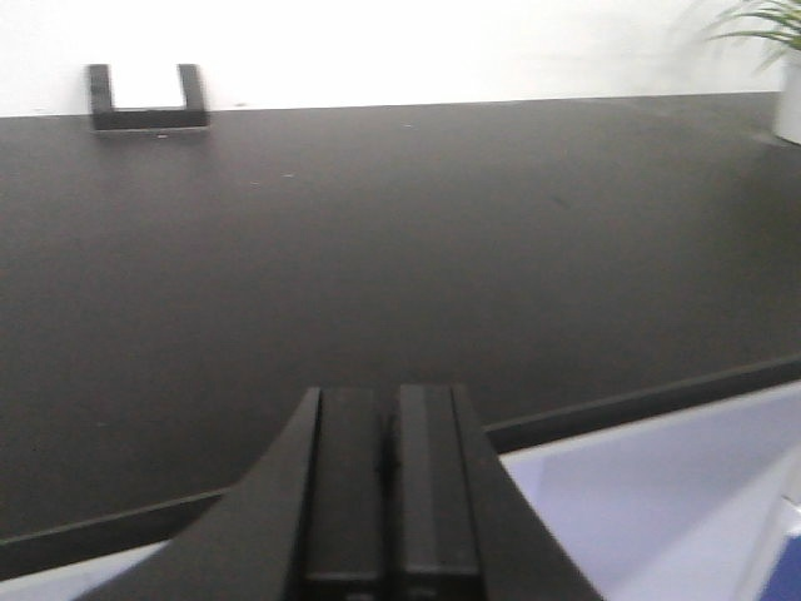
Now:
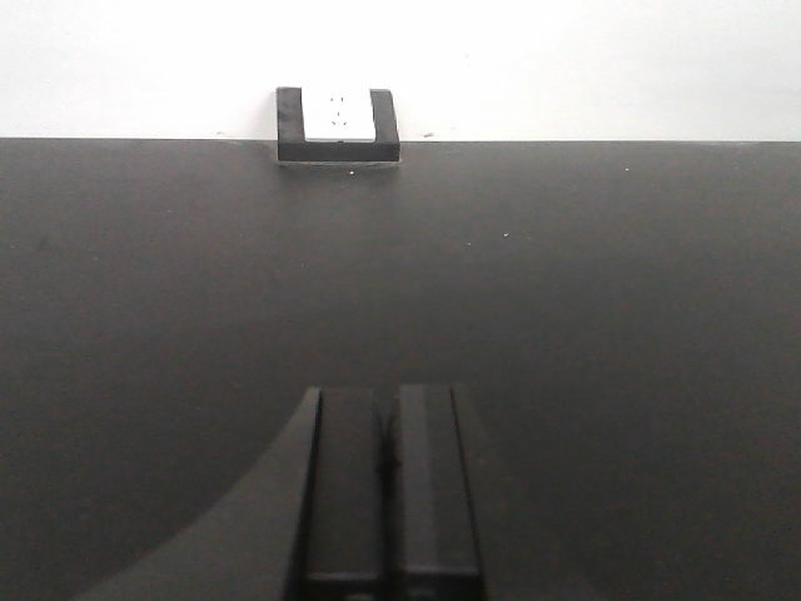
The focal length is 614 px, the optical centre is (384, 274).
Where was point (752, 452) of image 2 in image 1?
[427, 291]
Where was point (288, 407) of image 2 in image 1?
[71, 297]
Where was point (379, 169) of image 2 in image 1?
[191, 134]
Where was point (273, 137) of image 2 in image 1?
[89, 110]
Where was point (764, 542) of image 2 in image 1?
[412, 336]
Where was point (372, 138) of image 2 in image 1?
[180, 106]
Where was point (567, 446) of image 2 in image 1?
[293, 299]
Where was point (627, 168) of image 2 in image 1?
[411, 123]
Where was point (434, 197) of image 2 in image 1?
[236, 151]
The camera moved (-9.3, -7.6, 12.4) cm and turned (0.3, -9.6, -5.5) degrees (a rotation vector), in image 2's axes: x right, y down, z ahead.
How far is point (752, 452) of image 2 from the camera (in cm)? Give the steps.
In image 1: (427, 291)
Lens distortion: small
Corrected for the turn = (427, 291) rotated by (-0.3, 9.6, 5.5) degrees = (530, 304)
Disparity in x = 530 - 752 = -222 px
Pixels from centre = 530 - 384 = 146 px
Depth = (focal length × move right - pixels from centre × move ahead) / disparity = (614 × (-9.3) - 146 × 12.4) / (-222) = (-5710.2 - 1810.4) / (-222) = -7520.6 / (-222) = 33.9 cm
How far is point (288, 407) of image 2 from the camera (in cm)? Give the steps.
In image 1: (71, 297)
Lens distortion: small
Corrected for the turn = (71, 297) rotated by (-0.3, 9.6, 5.5) degrees = (190, 275)
Disparity in y = 275 - 407 = -132 px
Pixels from centre = 275 - 274 = 1 px
Depth = (focal length × move down - pixels from centre × move ahead) / disparity = (614 × (-7.6) - 1 × 12.4) / (-132) = (-4666.4 - 12.4) / (-132) = -4678.8 / (-132) = 35.4 cm
